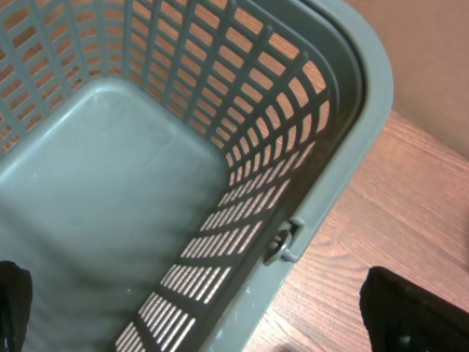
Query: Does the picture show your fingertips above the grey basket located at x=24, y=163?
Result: No.
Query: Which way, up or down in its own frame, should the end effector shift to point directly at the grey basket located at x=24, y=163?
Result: The gripper should go down.
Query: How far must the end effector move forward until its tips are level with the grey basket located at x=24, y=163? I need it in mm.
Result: Roughly 307 mm ahead of the tips.
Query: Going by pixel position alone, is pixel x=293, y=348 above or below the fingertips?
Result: Pixel x=293, y=348 appears below the fingertips in the image.
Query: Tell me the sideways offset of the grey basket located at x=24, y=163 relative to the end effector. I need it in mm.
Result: Best guess: 204 mm left.
